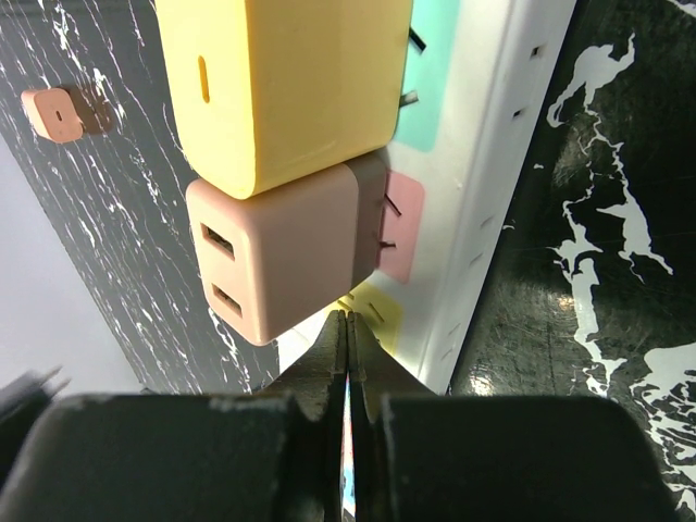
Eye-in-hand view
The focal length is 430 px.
the surface at (678, 100) rearward offset from the surface at (202, 433)	6cm.
the surface at (440, 332) z-depth	13cm.
the yellow plug at pixel (283, 82) vs the surface at (568, 56) nearer	The yellow plug at pixel (283, 82).
distance from camera to the pinkish-tan plug at pixel (277, 256)	9cm.
the surface at (572, 139) camera depth	11cm.
sensor-to-surface at (389, 59) distance	9cm.
